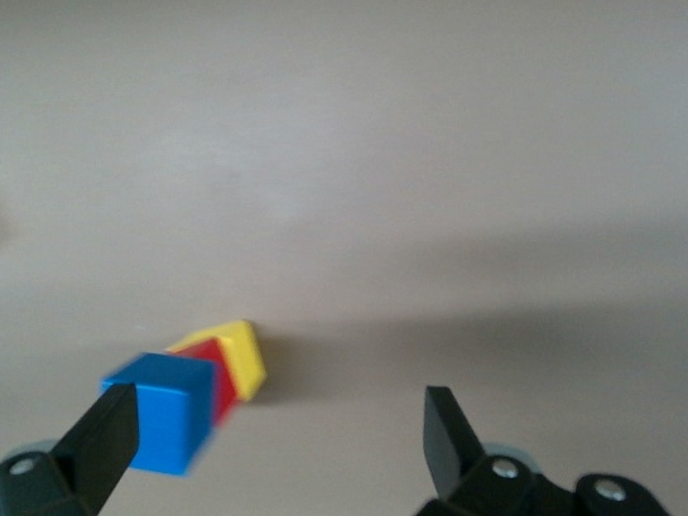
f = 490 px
the yellow block at (235, 336) lateral position vs fingertips: left by 2.0 in
the red block at (207, 351) side-to-side offset: left by 2.4 in
gap fingertips the blue block at (173, 384): 4.7 in
the red block at (207, 351) z-depth: 12.8 in
